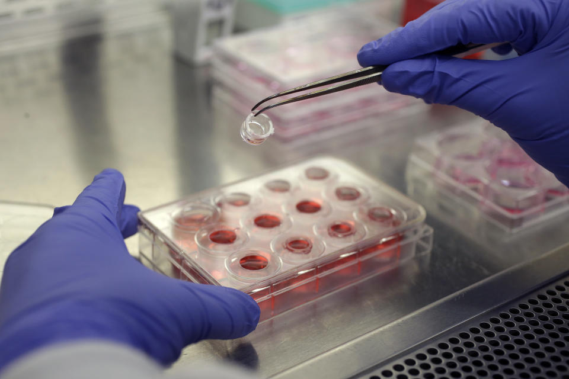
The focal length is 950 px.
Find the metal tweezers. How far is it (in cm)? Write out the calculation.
Location: (359, 76)
Edge pixels: (252, 108), (503, 42)
Apparent size = √((503 − 252)² + (108 − 42)²) = 260 px
Physical size ≈ 12.7 cm
Distance = focal length × physical size ÷ apparent size = 950 × 12.7 ÷ 260 = 46.4 cm
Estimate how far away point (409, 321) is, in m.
0.44
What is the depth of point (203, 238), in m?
0.47
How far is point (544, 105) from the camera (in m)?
0.47
